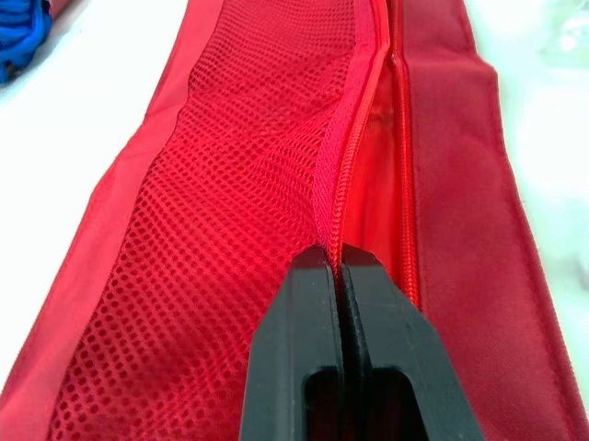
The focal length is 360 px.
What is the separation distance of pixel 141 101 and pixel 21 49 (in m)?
0.169

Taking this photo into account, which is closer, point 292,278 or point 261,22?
point 292,278

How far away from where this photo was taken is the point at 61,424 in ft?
0.330

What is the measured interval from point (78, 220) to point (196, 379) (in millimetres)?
103

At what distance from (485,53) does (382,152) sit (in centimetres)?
7.8

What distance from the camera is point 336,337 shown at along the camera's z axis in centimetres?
6.1

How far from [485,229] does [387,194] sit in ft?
0.101

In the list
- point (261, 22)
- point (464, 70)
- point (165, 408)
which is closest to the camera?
point (165, 408)

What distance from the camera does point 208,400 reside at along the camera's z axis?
0.094m

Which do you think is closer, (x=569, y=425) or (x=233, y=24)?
(x=569, y=425)

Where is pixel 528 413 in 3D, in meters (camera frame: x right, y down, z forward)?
(0.055, 0.046, 0.085)

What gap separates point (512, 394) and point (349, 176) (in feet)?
0.224

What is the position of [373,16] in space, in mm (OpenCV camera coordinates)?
(32, -88, 152)

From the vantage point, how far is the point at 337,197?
10.0 cm

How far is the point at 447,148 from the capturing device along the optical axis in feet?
0.405

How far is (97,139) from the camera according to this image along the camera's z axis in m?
0.199

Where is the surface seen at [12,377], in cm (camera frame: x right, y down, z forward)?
(-9.3, 5.1, 11.7)

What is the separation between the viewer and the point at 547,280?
3.92 inches

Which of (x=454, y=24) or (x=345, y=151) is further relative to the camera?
(x=454, y=24)

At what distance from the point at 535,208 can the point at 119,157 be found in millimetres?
172

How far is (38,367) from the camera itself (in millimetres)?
115

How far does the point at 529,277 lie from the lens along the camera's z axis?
10.0 cm

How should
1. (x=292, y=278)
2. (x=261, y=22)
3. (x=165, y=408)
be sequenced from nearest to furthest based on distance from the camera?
(x=292, y=278), (x=165, y=408), (x=261, y=22)
